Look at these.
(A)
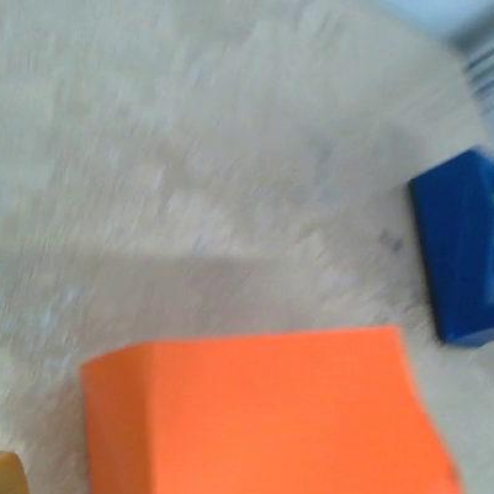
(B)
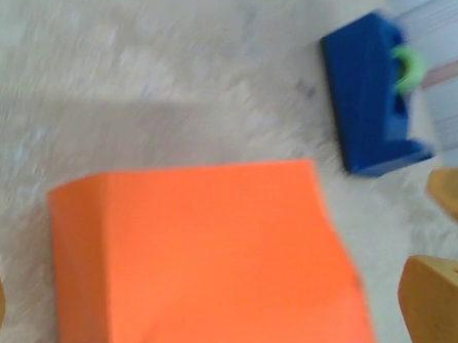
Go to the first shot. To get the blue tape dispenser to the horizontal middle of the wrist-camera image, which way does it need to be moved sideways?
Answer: Left.
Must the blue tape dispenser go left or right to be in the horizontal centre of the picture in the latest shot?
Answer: Left.
